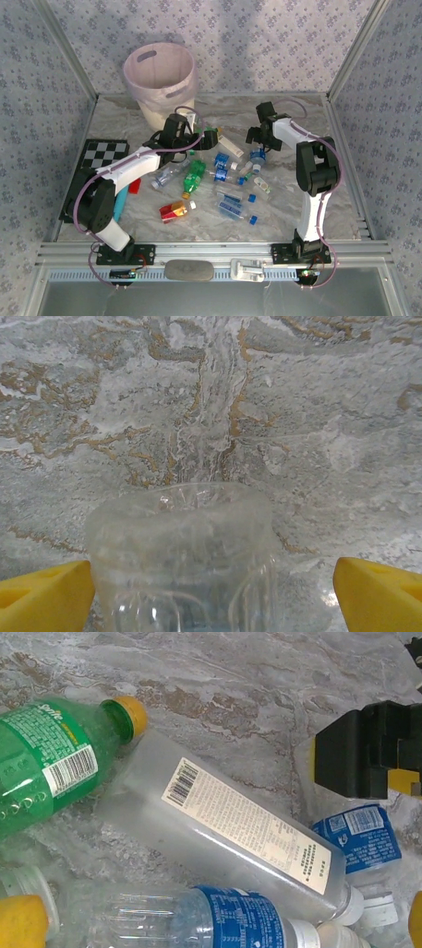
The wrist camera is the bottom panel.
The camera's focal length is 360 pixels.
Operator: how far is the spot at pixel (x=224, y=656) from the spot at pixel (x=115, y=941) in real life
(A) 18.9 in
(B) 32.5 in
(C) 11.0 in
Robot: C
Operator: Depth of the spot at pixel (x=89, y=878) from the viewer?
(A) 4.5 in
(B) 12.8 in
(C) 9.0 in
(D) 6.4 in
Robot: C
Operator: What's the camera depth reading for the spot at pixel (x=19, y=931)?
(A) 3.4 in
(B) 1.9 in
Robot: A
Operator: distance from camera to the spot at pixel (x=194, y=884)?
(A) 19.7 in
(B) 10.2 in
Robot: B
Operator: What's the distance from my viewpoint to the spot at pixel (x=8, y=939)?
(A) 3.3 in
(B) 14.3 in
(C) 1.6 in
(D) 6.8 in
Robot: A
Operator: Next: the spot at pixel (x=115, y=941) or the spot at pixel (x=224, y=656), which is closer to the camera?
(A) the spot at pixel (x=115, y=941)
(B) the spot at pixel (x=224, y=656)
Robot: A
